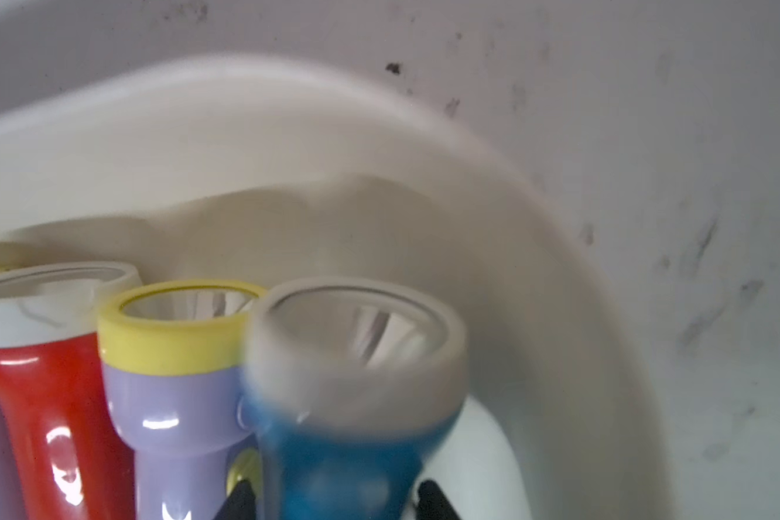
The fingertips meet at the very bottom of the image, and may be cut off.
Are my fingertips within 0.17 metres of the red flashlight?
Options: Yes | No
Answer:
Yes
